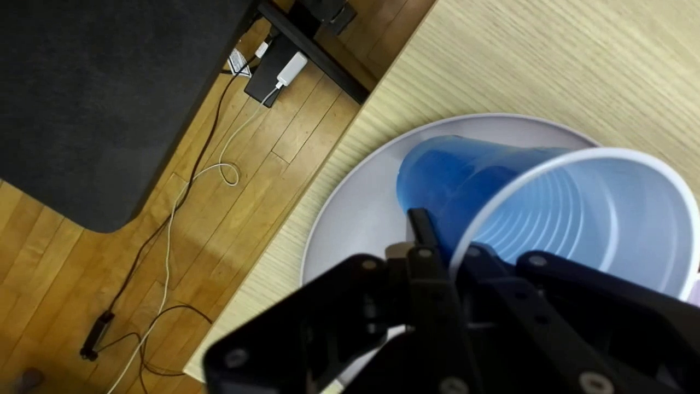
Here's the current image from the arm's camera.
What's the range from the camera to the spot at x=221, y=103, in cm?
97.3

Roughly how far is the spot at x=43, y=284 from the spot at x=221, y=103 in the actual scene, in cm?
68.2

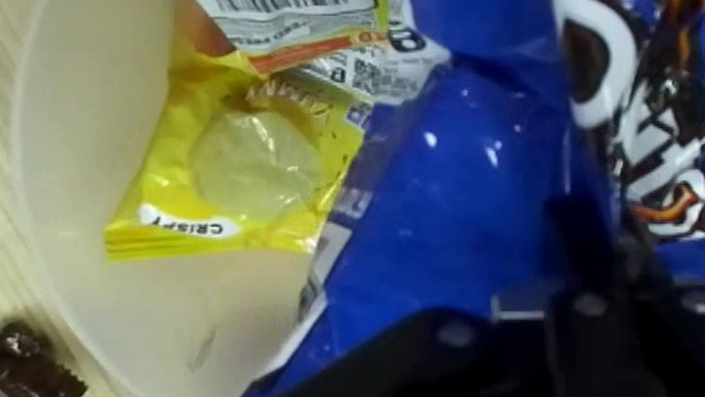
What's the range from the camera to the spot at x=665, y=279, in cm?
13.5

Roughly how far is the spot at x=483, y=151 from the spot at x=507, y=68 in the actual scene, in cm?
1.4

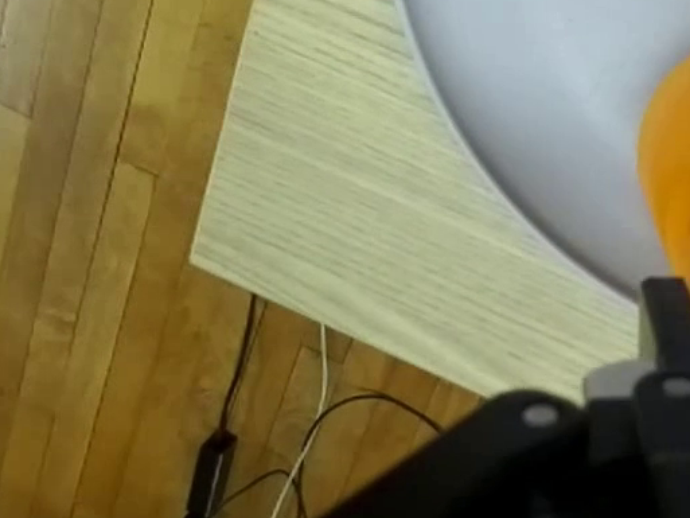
What's the range from the camera to the spot at x=104, y=187, in cm?
117.9

Roughly how far is the spot at x=681, y=59 from the spot at x=316, y=55 in the actual scene, in cm?
10.6

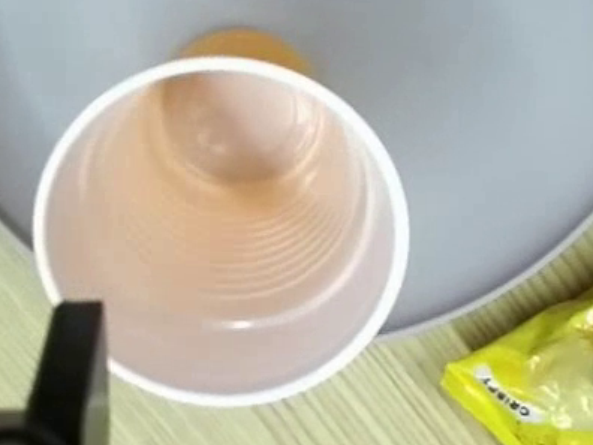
What's the range from the camera to the spot at x=214, y=316, in cm?
32.1

Roughly how far is the spot at x=544, y=132 from the spot at x=177, y=301 in the actual scene, in cm?
14.2

